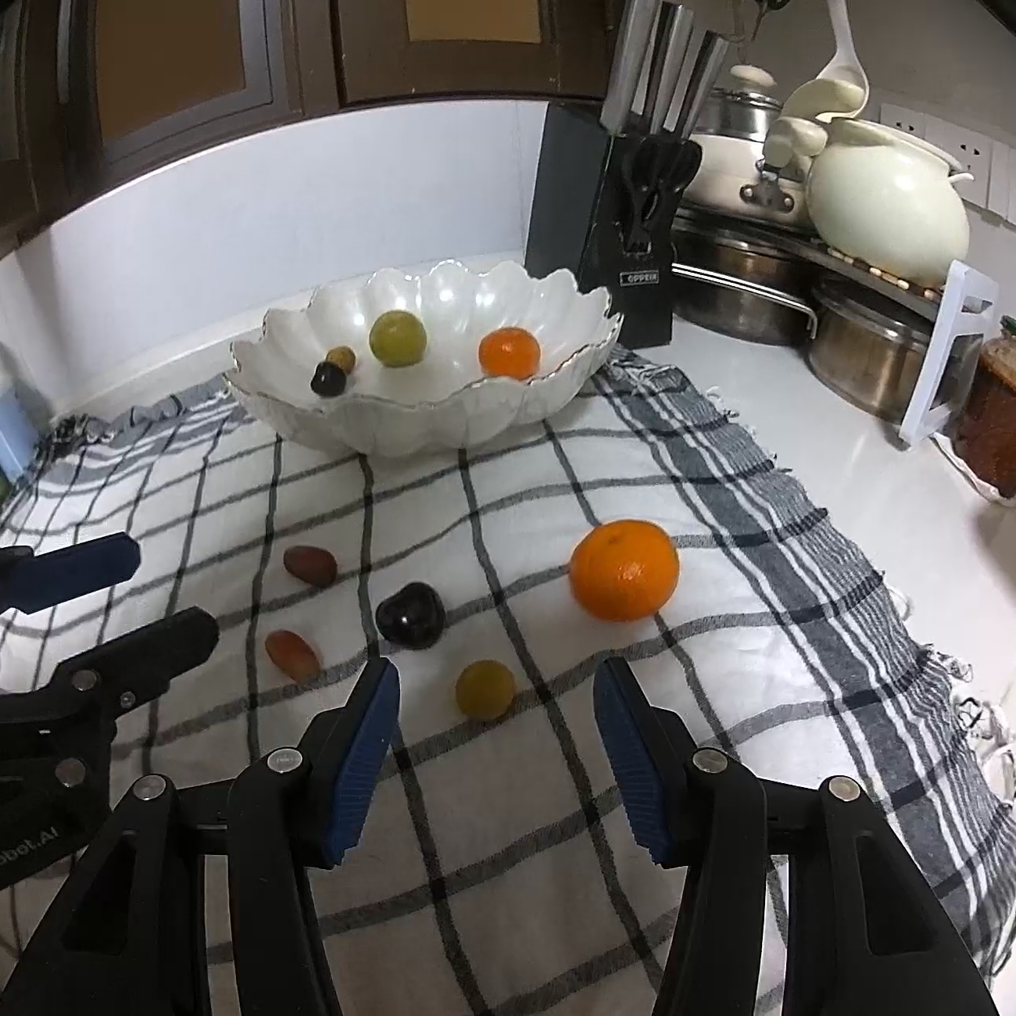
(1) If the camera fired its flash, would the black knife block at (607, 227) catch more of that light than the small green fruit at (486, 688)? Return JSON.
Solution: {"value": "no"}
(2) At a constant speed, which of the small green fruit at (486, 688) or the black knife block at (607, 227) would the camera reach later if heading straight for it? Return JSON.
Solution: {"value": "the black knife block"}
